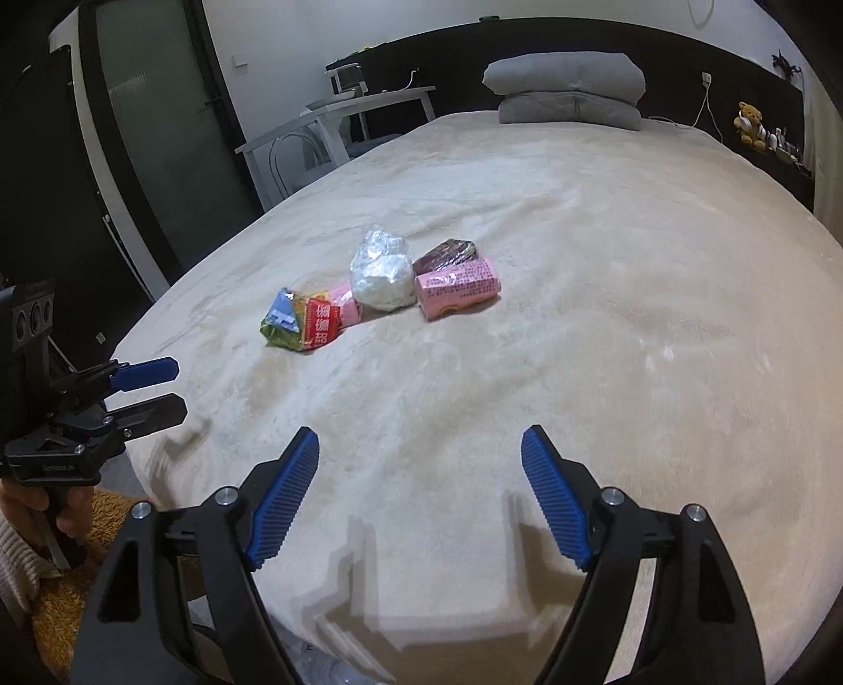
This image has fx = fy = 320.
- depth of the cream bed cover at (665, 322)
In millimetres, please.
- 195 mm.
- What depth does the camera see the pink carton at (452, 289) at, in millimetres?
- 244 mm.
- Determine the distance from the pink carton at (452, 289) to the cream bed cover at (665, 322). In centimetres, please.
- 17.3 cm.
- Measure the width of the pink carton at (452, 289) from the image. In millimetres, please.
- 34 mm.
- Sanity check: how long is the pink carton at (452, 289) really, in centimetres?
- 6.5 cm.
